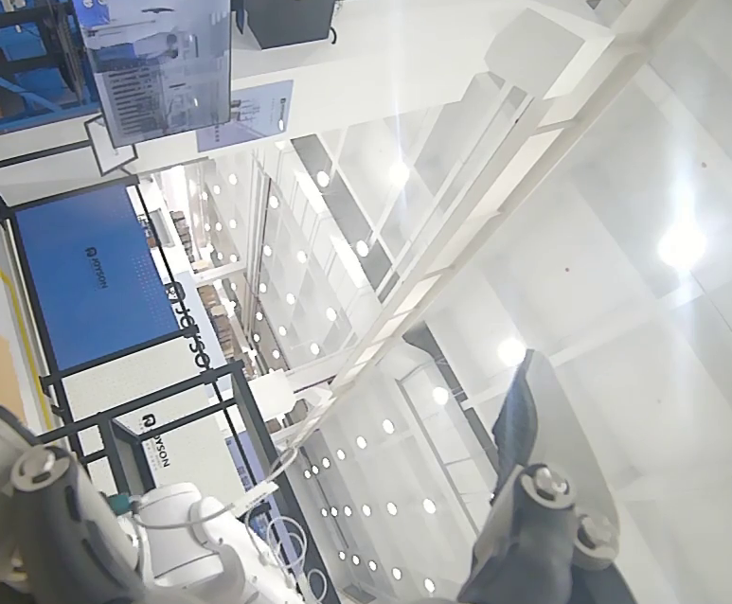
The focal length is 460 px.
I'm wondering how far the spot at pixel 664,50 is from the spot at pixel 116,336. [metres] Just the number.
5.32
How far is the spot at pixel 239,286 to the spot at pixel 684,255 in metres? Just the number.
4.91
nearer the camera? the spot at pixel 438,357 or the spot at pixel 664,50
spot at pixel 664,50
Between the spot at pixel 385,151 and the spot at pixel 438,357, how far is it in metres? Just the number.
2.73
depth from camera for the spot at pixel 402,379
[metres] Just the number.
6.43
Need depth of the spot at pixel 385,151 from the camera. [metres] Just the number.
5.53
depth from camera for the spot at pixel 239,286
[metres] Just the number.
6.08
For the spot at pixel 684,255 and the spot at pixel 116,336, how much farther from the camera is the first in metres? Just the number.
1.37
